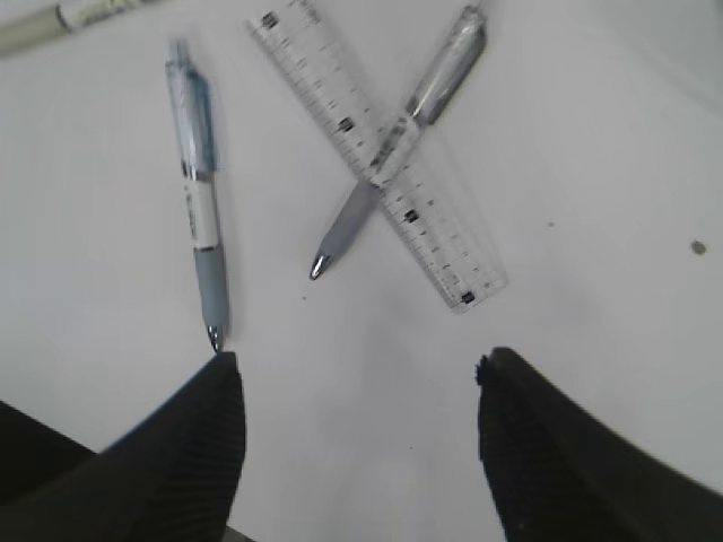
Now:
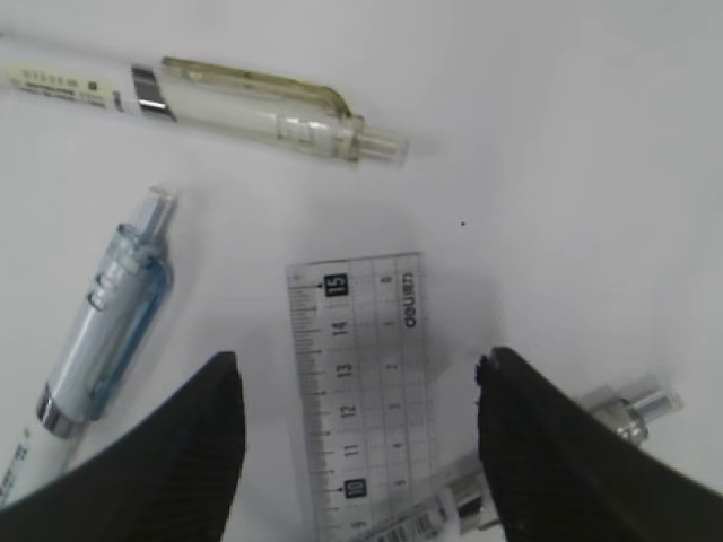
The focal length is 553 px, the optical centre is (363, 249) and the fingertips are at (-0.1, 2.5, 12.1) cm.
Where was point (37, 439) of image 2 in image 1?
[194, 188]
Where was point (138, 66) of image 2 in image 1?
out of view
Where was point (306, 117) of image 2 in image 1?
out of view
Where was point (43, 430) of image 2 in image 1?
[194, 182]
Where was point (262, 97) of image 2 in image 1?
out of view
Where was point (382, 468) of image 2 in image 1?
[353, 107]
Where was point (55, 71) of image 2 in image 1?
out of view
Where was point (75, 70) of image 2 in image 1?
out of view
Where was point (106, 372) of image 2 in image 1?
[205, 143]
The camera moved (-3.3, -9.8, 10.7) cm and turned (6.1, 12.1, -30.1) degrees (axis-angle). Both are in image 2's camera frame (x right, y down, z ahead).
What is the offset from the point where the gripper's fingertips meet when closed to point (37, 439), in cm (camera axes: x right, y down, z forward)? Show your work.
Match in image 1: (194, 188)
Lens distortion: small
Corrected for the turn = (194, 188) rotated by (-6.1, -12.1, 30.1) degrees = (109, 129)
Shift in y = 129 - 439 = -310 px
Pixels from centre = 129 - 249 = -120 px
Depth = (focal length * move down - pixels from centre * move ahead) / shift = (553 * (-9.8) - (-120) * 10.7) / (-310) = (-5419.4 - (-1284)) / (-310) = -4135.4 / (-310) = 13.3 cm
Right of the camera = (x - centre x) * depth / focal length = (37 - 363) * 13.3 / 553 = -7.8 cm
Down from the camera = (y - centre y) * depth / focal length = (439 - 249) * 13.3 / 553 = 4.6 cm
From the fingertips = (right, down, depth) - fingertips = (-7.8, 4.6, 13.3) - (-0.1, 2.5, 12.1) = (-7.7, 2.1, 1.2) cm
If I closed now, would that point be between the fingertips? no
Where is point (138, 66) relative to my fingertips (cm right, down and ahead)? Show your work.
Match in image 1: out of view, so can't triangulate
Estimated depth: about 12.7 cm
Right of the camera = (x - centre x) * depth / focal length = (138 - 363) * 12.7 / 553 = -5.2 cm
Down from the camera = (y - centre y) * depth / focal length = (66 - 249) * 12.7 / 553 = -4.2 cm
From the fingertips = (right, down, depth) - fingertips = (-5.2, -4.2, 12.7) - (-0.1, 2.5, 12.1) = (-5.1, -6.7, 0.6) cm
If I closed now, would that point be between the fingertips? no
